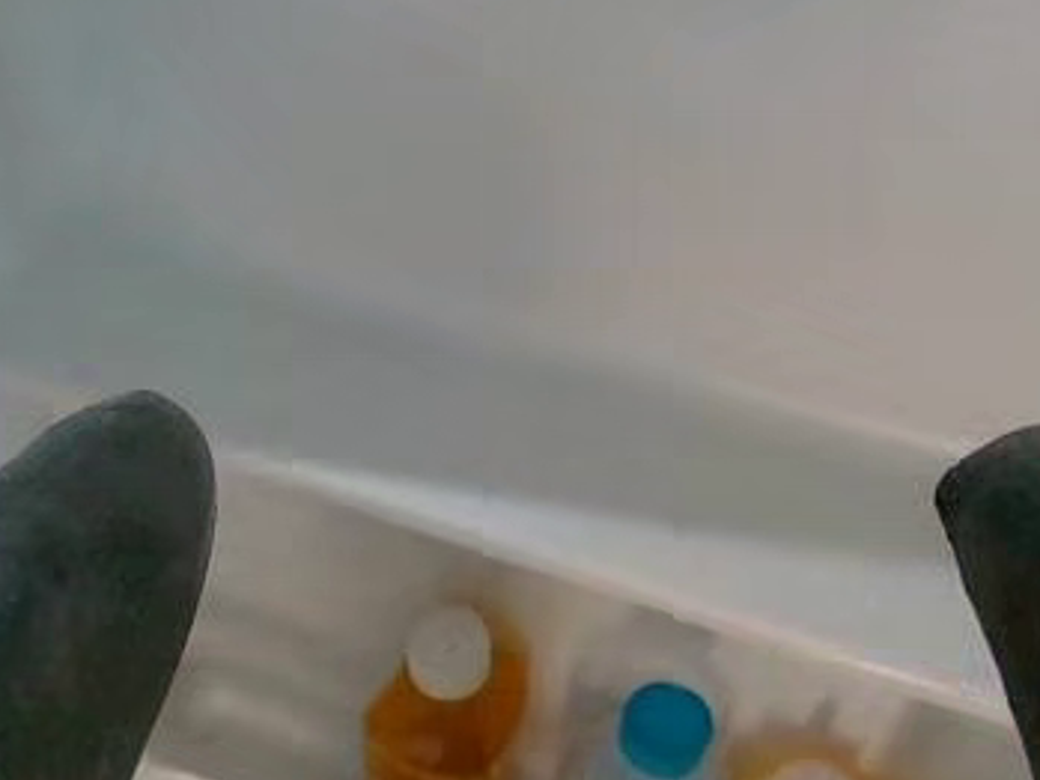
Q1. Is it a mistake to try to cover the orange bottle at pixel 439,724 with a cloth cut exactly to the outline of the white cap at pixel 445,650?
A1. yes

Q2. If one were laid flat on top of the other, which could completely hide the other from above, the orange bottle at pixel 439,724 or the white cap at pixel 445,650?
A2. the orange bottle

